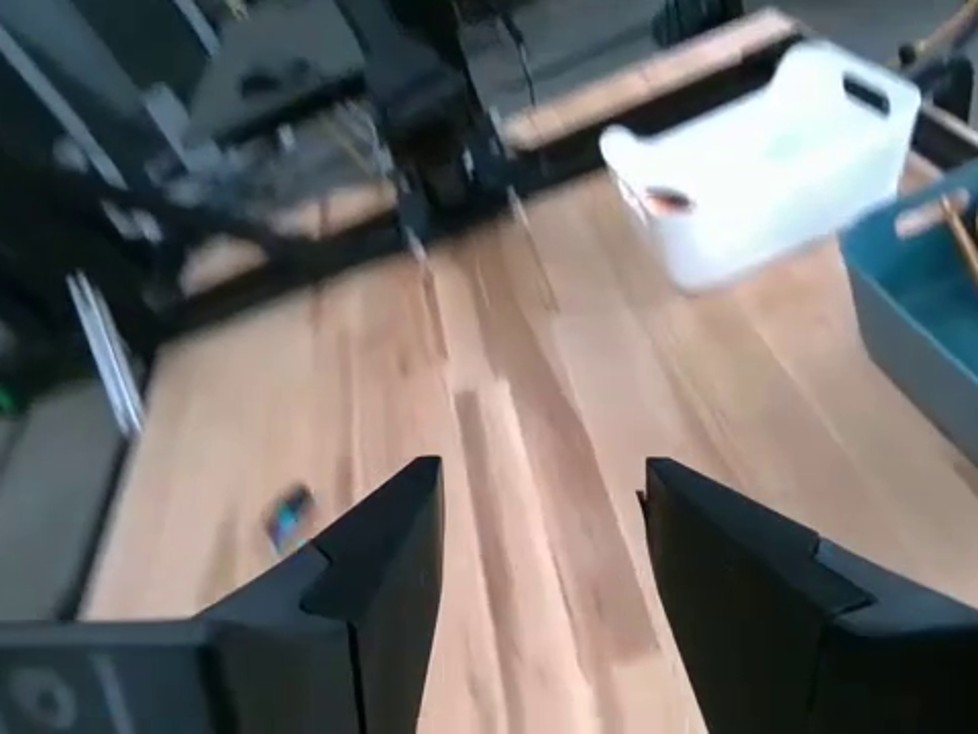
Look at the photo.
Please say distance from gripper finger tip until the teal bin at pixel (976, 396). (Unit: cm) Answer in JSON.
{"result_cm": 28.5}
